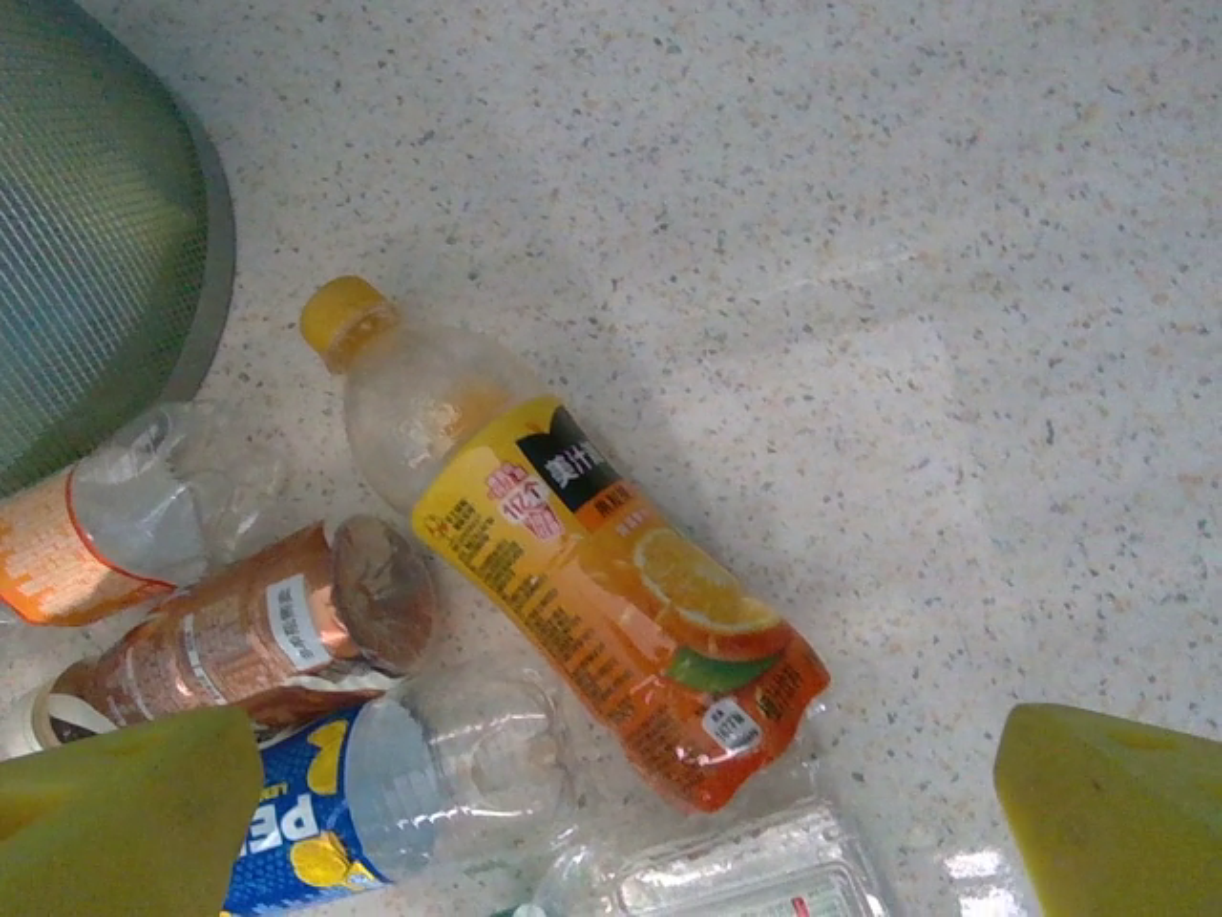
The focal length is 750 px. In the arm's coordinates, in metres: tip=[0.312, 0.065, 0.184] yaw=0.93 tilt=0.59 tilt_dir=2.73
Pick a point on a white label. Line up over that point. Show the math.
White label: pixel (294, 631)
Going straight down, the gripper lands at: (687, 641)
Gap right in the image: about -0.115 m
Gap up in the image: about 0.002 m
Image right, in the arm's axes = (cos(yaw), sin(yaw)) = (cos(0.93), sin(0.93)) = (0.598, 0.802)
Image up, in the arm's axes = (-sin(yaw), cos(yaw)) = (-0.802, 0.598)
Move = gap right * image right + gap up * image up = -0.115 * (0.598, 0.802) + 0.002 * (-0.802, 0.598) = (-0.070, -0.091) m
New position = tip + move = (0.312, 0.065) + (-0.070, -0.091) = (0.242, -0.026) m
Length of the move = sqrt((-0.070)^2 + (-0.091)^2) = 0.115 m
Already lined up (within 0.02 m)? 0.115 >= 0.02, so no
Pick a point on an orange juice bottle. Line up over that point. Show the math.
Orange juice bottle: pixel (701, 679)
Going straight down, the gripper lands at: (687, 641)
Gap right in the image: about 0.004 m
Gap up in the image: about -0.010 m
Image right, in the arm's axes = (cos(yaw), sin(yaw)) = (cos(0.93), sin(0.93)) = (0.598, 0.802)
Image up, in the arm's axes = (-sin(yaw), cos(yaw)) = (-0.802, 0.598)
Move = gap right * image right + gap up * image up = 0.004 * (0.598, 0.802) + (-0.010) * (-0.802, 0.598) = (0.010, -0.003) m
New position = tip + move = (0.312, 0.065) + (0.010, -0.003) = (0.322, 0.062) m
Length of the move = sqrt(0.010^2 + (-0.003)^2) = 0.010 m
Already lined up (within 0.02 m)? 0.010 < 0.02, so yes
